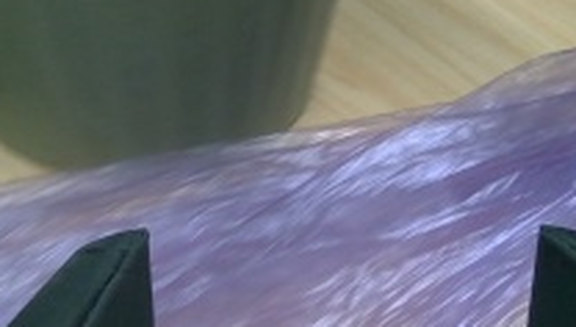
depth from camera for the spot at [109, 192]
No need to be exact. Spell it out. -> Twenty-two centimetres.
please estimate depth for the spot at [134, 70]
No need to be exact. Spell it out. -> Nineteen centimetres.
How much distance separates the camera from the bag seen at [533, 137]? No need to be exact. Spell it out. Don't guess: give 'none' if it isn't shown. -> Twenty-six centimetres.
